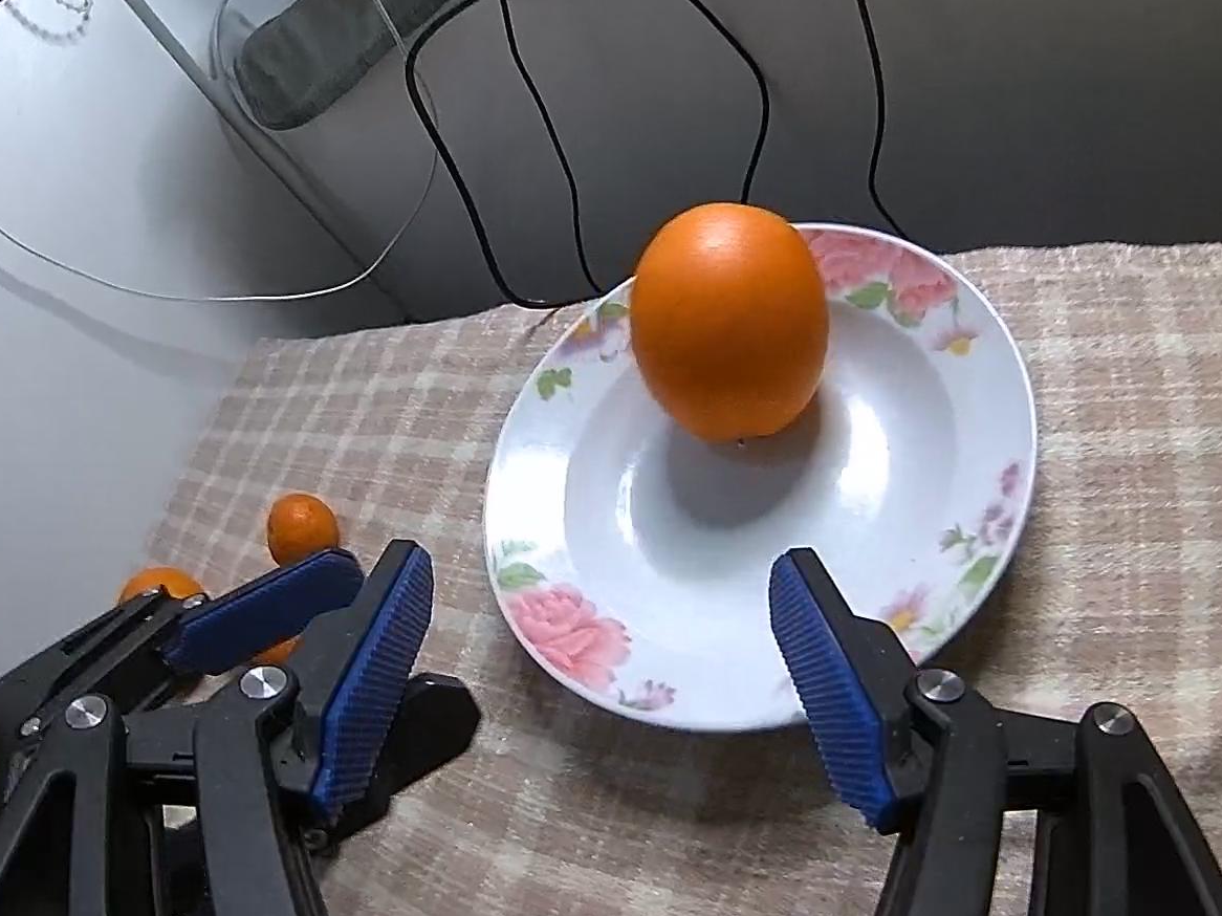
### Does the large orange at pixel (x=726, y=295) measure wider than 0.1 m across?
No.

### Report the depth value at the white floral plate. Answer in meters.
0.213 m.

